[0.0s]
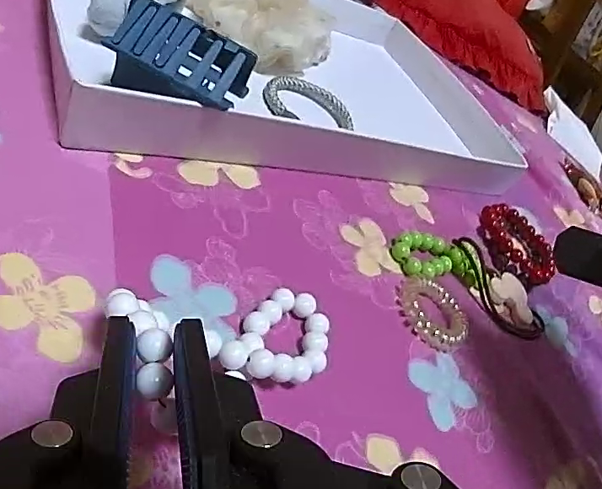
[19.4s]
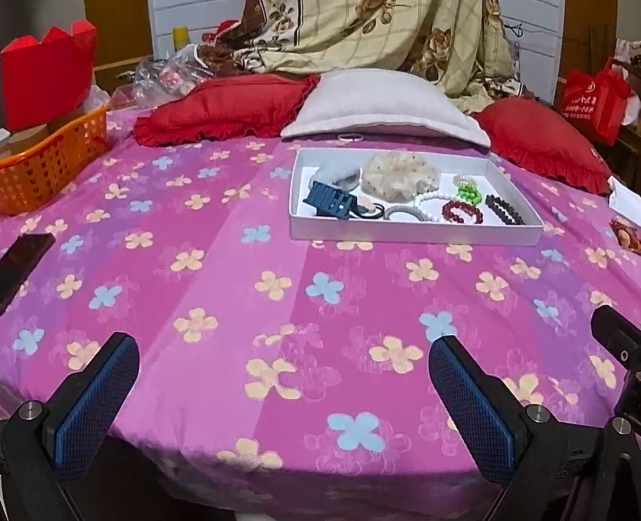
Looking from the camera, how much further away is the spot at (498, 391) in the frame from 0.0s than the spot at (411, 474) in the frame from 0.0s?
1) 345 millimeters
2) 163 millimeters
2) 163 millimeters
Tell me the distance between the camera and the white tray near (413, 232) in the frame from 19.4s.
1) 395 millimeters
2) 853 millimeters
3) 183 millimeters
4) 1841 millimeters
1) 395 millimeters
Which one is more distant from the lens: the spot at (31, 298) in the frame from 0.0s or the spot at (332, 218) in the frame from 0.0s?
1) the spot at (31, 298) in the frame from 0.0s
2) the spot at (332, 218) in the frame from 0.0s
2) the spot at (332, 218) in the frame from 0.0s
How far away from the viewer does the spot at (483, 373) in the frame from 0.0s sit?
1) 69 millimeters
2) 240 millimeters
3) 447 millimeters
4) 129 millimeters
2) 240 millimeters
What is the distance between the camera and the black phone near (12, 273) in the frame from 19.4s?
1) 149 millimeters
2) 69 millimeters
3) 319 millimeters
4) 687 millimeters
3) 319 millimeters
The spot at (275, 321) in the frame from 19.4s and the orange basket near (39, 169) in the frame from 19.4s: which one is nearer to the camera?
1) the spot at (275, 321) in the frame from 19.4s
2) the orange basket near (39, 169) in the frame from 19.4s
1) the spot at (275, 321) in the frame from 19.4s
